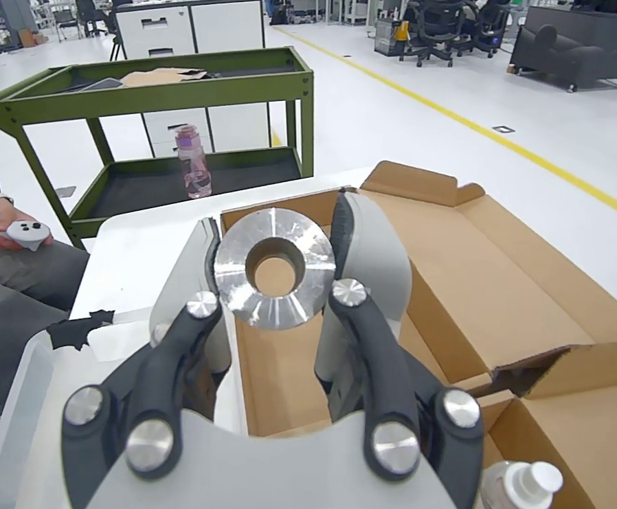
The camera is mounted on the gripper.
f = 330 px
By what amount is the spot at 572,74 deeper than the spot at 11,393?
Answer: around 2553 mm
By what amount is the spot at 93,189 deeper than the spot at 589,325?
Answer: around 533 mm
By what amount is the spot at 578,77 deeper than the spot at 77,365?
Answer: around 2457 mm
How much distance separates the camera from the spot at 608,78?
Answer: around 2945 mm
